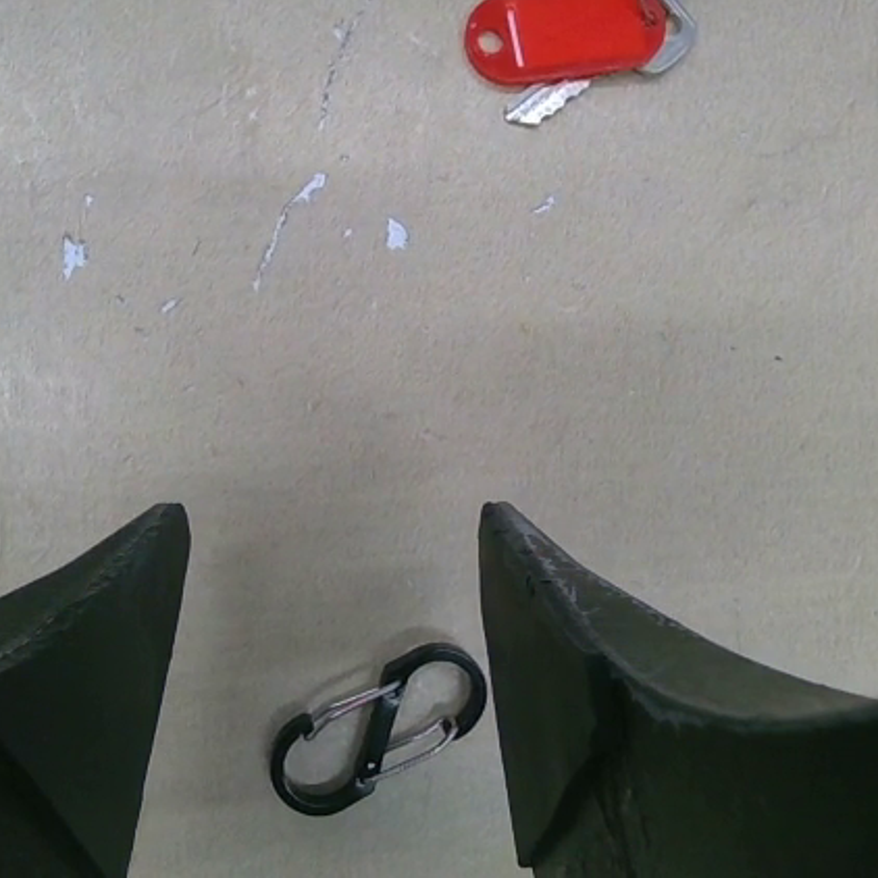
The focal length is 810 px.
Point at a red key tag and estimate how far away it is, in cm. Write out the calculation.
Location: (577, 30)
Edge pixels: (465, 44), (665, 20)
Apparent span = √((665 - 465)² + (44 - 20)²) = 201 px
Actual span ≈ 4.9 cm
Depth = focal length × actual span / apparent span = 810 × 4.9 / 201 = 19.7 cm
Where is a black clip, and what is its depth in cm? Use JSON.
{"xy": [308, 799], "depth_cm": 17.6}
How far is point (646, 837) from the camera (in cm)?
6.2
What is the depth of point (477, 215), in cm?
19.0
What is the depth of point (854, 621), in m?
0.202
